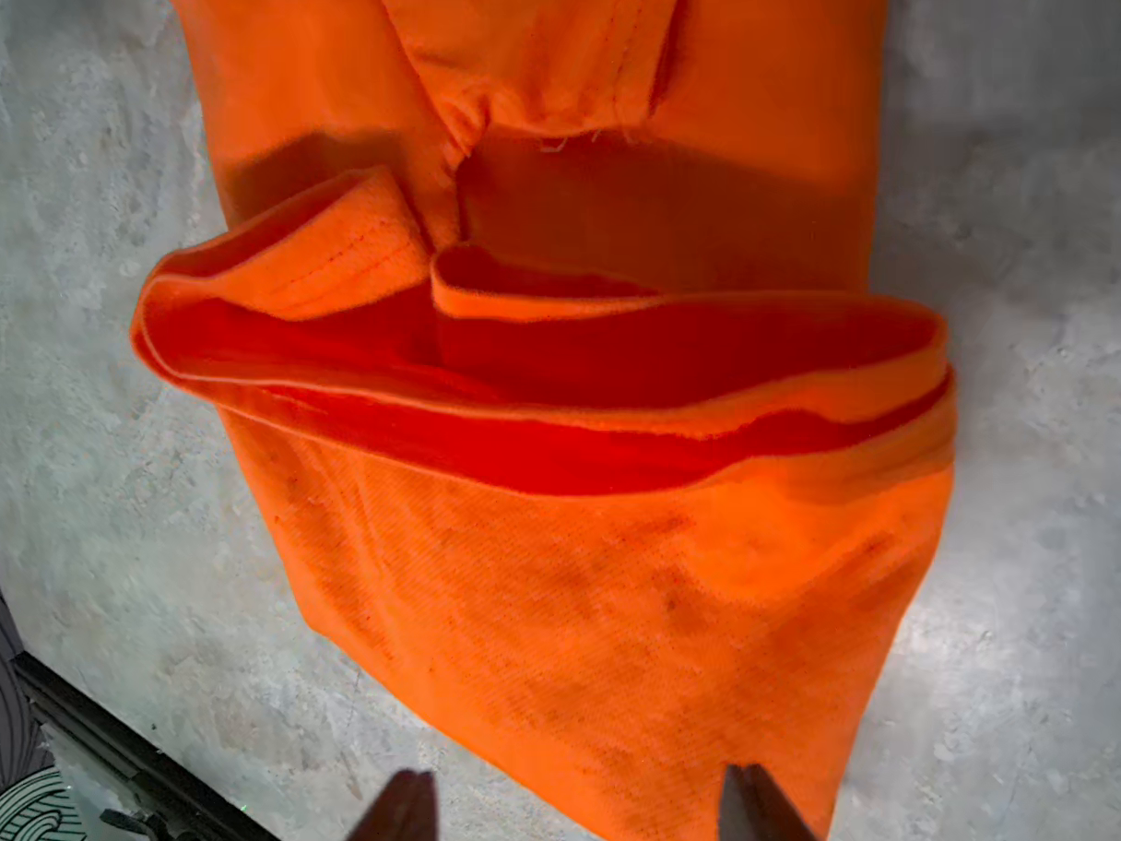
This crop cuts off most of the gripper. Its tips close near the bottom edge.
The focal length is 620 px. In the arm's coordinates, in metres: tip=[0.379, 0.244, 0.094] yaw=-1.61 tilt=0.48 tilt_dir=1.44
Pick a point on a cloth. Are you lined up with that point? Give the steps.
Cloth: at (590, 428)
Where the gripper would land: (690, 577)
Offset right in the image: about -0.020 m
Offset up in the image: about 0.036 m
Image right, in the arm's axes = (cos(yaw), sin(yaw)) = (cos(-1.61), sin(-1.61)) = (-0.039, -0.999)
Image up, in the arm's axes = (-sin(yaw), cos(yaw)) = (0.999, -0.039)
Move = offset right * image right + offset up * image up = -0.020 * (-0.039, -0.999) + 0.036 * (0.999, -0.039) = (0.037, 0.019) m
New position = tip + move = (0.379, 0.244) + (0.037, 0.019) = (0.416, 0.263) m
Distance to move = sqrt(0.037^2 + 0.019^2) = 0.042 m
Lined up (within 0.02 m)? 0.042 >= 0.02, so no
